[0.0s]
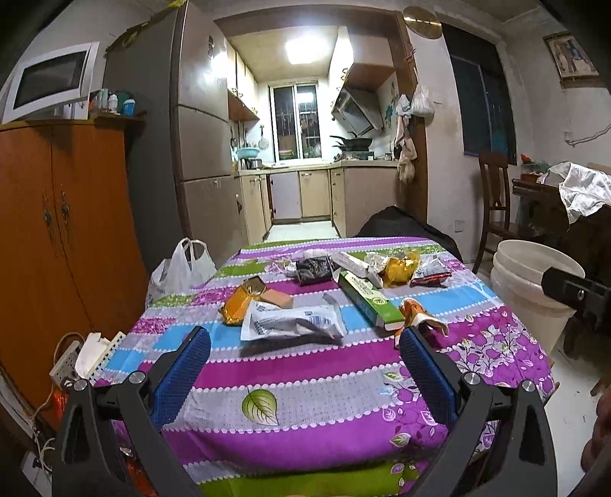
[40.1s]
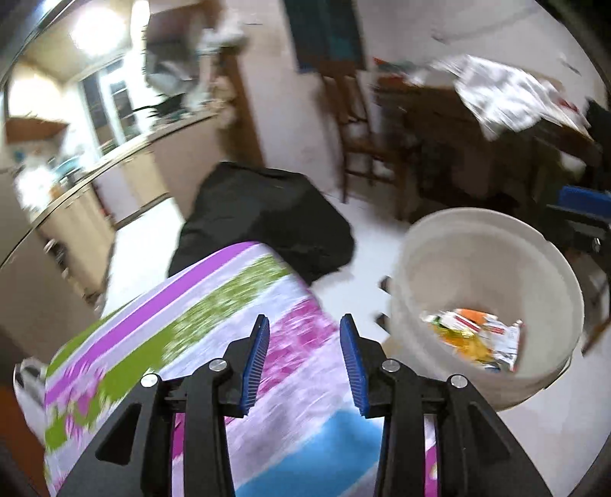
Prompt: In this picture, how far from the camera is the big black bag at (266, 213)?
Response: about 953 mm

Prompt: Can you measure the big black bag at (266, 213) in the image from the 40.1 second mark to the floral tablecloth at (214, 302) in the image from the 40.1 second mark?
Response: about 698 mm

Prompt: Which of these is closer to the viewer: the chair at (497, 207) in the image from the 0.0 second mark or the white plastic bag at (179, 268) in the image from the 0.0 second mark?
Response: the white plastic bag

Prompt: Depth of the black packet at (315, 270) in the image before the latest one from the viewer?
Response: about 440 mm

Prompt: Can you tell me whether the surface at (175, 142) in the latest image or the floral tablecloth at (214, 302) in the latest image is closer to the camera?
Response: the floral tablecloth at (214, 302) in the latest image

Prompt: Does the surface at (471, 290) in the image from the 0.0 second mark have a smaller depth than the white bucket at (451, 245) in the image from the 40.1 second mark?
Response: no

